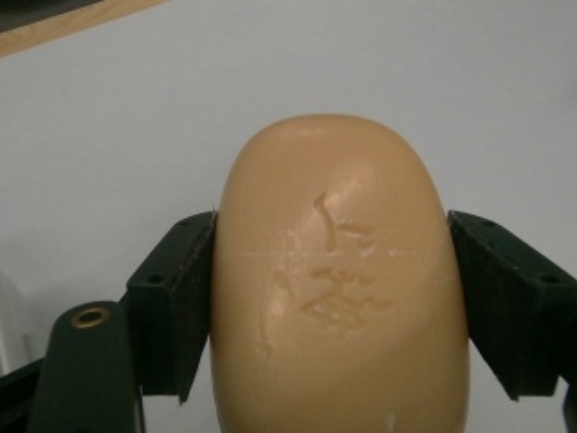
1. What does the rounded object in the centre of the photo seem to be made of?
Soap, by its appearance.
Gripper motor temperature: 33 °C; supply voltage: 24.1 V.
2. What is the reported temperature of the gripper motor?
33 °C.
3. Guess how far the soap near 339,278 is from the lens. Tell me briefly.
Around 7.1 cm.
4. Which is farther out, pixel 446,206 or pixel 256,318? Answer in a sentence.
That would be pixel 446,206.
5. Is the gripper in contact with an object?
Yes, the gripper is holding an object between its fingers.
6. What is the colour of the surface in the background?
The surface in the background is light grey.
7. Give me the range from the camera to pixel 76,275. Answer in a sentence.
It's roughly 20.6 cm from the lens.
